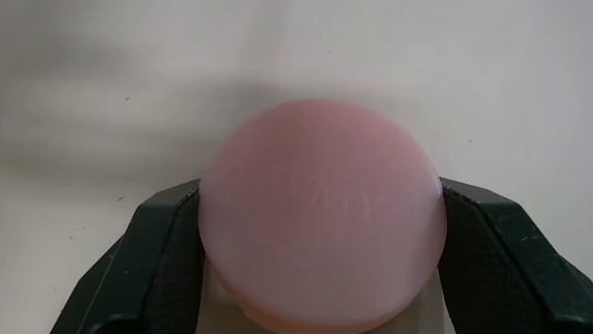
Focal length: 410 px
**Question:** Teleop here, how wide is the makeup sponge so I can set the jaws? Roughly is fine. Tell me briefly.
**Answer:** I'd estimate 48 mm.

